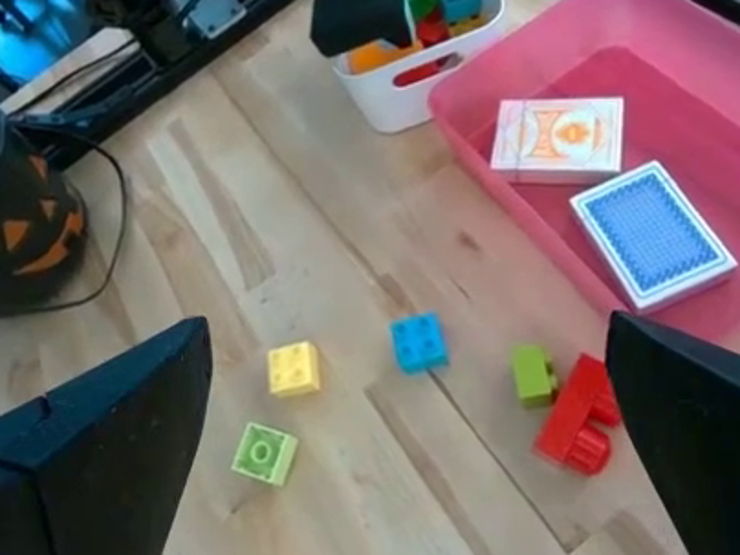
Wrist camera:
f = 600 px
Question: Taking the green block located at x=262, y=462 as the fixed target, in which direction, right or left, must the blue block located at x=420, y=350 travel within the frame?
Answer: left

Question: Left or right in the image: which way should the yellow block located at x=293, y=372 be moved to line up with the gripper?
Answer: right

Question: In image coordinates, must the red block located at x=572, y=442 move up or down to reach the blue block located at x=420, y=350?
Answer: up

